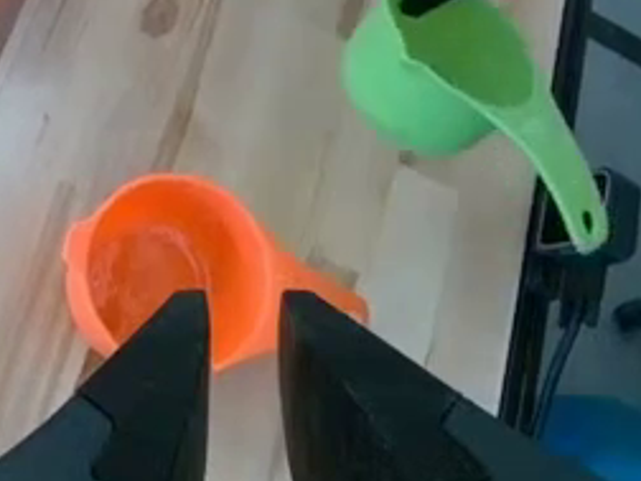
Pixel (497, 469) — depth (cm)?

6.7cm

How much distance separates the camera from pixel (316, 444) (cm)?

9.1cm

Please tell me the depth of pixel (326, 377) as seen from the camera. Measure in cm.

8.5cm

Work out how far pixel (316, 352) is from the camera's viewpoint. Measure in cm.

8.9cm

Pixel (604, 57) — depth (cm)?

182.6cm

